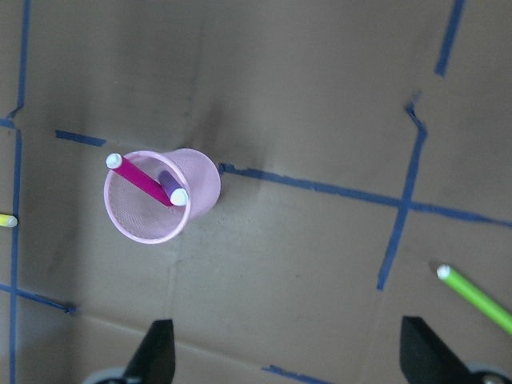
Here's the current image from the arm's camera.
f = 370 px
### what in-plane offset gets the end effector aligned with the pink pen @ (122, 166) in the wrist cam view
(Unit: centimetres) Round it. Use a full sentence.
For a straight-on approach to the pink pen @ (122, 166), shift the end effector 13 cm left and 7 cm up.

### How far ahead, along the approach direction, is the pink pen @ (122, 166) from the gripper fingers, in centimetres? Round it. Use a full sentence.
Depth-wise, along the approach, the pink pen @ (122, 166) lies in front of the fingers by 18 cm.

